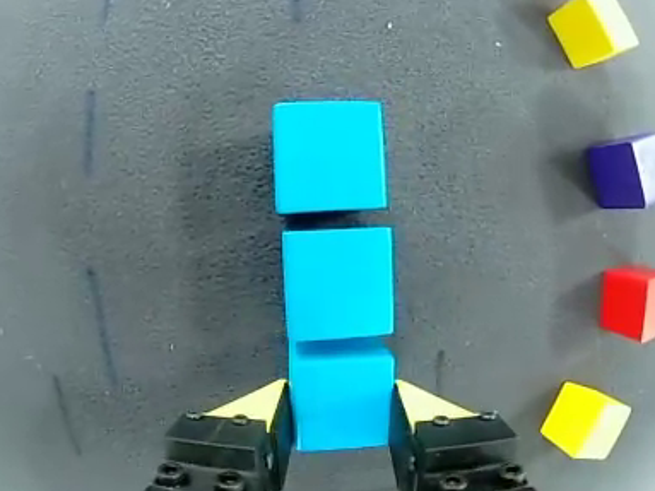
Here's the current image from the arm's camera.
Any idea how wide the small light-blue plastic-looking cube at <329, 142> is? approximately 2.9 centimeters
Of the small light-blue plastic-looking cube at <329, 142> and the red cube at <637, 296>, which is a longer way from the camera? the red cube
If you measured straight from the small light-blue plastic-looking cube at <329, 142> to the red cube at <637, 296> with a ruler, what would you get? approximately 14.9 centimeters
